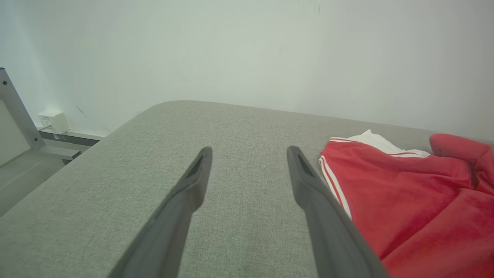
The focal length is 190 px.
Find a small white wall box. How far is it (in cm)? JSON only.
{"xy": [54, 121], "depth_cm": 75.0}
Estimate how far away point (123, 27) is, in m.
0.574
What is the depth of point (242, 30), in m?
0.547
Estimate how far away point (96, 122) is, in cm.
76.8
